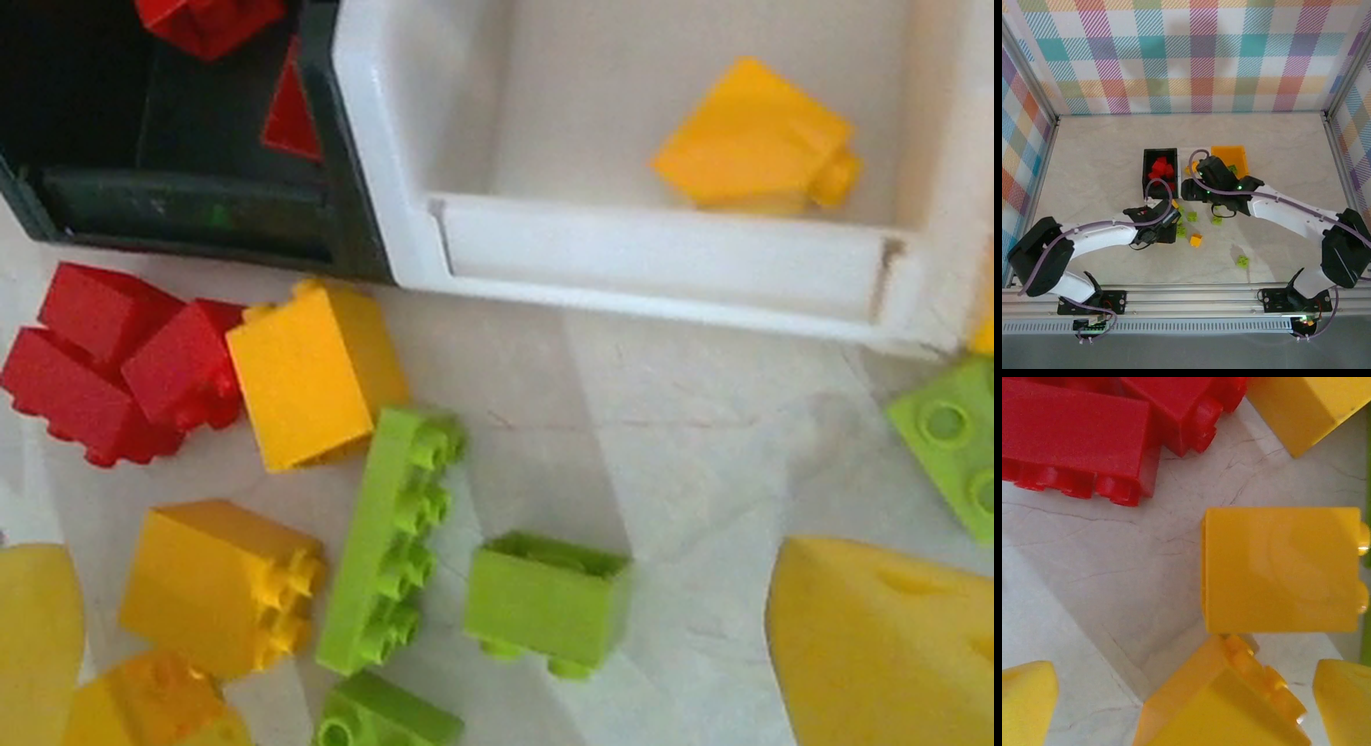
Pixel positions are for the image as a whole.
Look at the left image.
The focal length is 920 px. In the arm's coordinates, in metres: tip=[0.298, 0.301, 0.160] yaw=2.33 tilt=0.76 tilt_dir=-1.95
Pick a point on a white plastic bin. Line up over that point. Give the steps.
White plastic bin: pixel (651, 266)
Going straight down, the gripper lands at: (639, 503)
Offset right in the picture ≈ 0.012 m
Offset up in the picture ≈ 0.052 m
Picture right, in the arm's axes = (cos(yaw), sin(yaw)) = (cos(2.33), sin(2.33)) = (-0.688, 0.725)
Picture up, in the arm's axes = (-sin(yaw), cos(yaw)) = (-0.725, -0.688)
Move = offset right · picture right + offset up · picture up = 0.012 · (-0.688, 0.725) + 0.052 · (-0.725, -0.688) = (-0.046, -0.027) m
Goal = tip + move = (0.298, 0.301) + (-0.046, -0.027) = (0.252, 0.274) m
Distance to move = √((-0.046)² + (-0.027)²) = 0.053 m
Lined up already (within 0.02 m)? 0.053 ≥ 0.02, so no
